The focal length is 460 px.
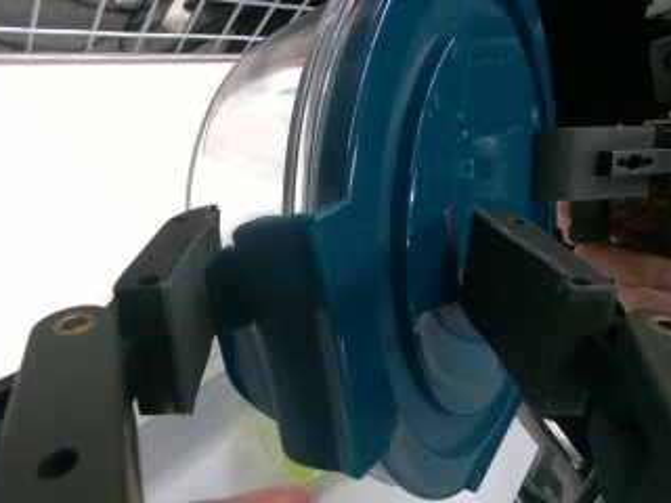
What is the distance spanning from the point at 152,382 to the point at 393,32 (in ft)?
0.26

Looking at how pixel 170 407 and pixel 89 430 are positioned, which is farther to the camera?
pixel 170 407

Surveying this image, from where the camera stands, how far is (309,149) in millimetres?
88

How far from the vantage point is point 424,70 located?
0.328 feet

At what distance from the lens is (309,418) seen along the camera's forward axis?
0.09m

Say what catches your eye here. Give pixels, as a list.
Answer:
- clear bowl (248, 135)

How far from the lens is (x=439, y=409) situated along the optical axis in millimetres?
117

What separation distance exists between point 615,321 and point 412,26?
2.70 inches

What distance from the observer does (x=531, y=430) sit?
1.945ft

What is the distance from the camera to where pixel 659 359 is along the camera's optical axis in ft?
0.20

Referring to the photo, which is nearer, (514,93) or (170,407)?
(170,407)

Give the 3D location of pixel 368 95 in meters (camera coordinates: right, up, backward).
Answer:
(0.006, 0.029, -0.085)

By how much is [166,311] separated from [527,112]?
0.507ft

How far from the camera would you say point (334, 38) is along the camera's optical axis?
0.09 meters

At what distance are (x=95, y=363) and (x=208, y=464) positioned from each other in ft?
1.08

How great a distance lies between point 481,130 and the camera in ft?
0.44

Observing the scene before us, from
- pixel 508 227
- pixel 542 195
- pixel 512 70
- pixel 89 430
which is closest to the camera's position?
pixel 89 430

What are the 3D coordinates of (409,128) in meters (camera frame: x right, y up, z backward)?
(0.015, 0.025, -0.095)
